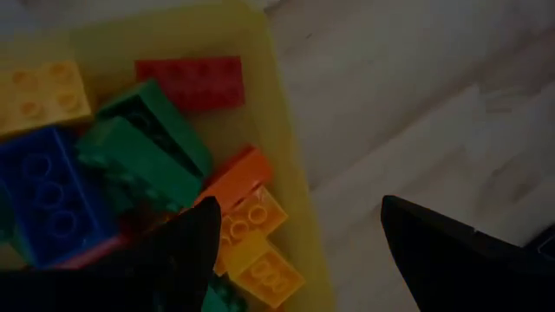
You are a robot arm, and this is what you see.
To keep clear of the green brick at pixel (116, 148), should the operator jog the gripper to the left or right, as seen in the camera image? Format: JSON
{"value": "right"}
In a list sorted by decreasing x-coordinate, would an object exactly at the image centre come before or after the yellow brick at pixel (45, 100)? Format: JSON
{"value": "before"}
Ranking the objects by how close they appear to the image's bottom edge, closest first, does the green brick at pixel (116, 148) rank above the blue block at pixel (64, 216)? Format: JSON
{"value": "no"}
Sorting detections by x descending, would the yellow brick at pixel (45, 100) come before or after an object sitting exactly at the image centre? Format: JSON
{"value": "after"}
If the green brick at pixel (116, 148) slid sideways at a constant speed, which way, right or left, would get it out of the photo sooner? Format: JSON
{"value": "left"}
